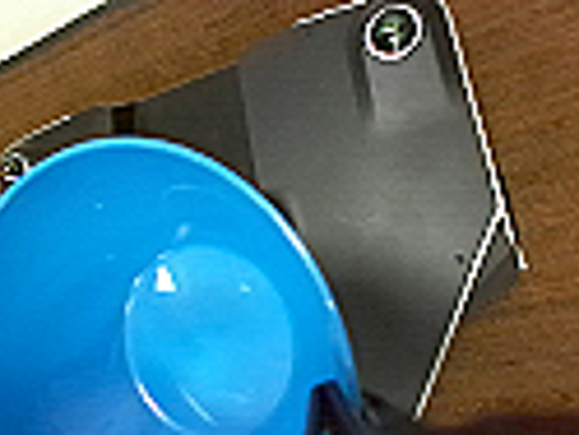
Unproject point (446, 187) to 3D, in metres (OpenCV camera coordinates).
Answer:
(0.147, -0.028, 0.397)

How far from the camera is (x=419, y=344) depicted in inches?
14.84

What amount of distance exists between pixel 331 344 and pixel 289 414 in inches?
2.26

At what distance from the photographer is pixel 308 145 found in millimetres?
449

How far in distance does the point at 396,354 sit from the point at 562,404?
0.929ft

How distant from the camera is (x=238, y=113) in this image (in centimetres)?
52.3

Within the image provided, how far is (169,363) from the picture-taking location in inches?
7.60

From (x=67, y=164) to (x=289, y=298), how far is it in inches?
3.90

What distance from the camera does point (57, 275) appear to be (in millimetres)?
178

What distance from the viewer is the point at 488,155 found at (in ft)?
1.289

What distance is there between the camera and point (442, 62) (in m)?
0.413

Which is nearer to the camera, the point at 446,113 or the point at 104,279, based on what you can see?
the point at 104,279

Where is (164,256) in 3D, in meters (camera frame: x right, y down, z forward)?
(-0.060, 0.019, 0.199)

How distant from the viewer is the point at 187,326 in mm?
192

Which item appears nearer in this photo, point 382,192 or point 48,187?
point 48,187

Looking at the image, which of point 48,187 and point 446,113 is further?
point 446,113

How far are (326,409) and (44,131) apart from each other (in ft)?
2.130
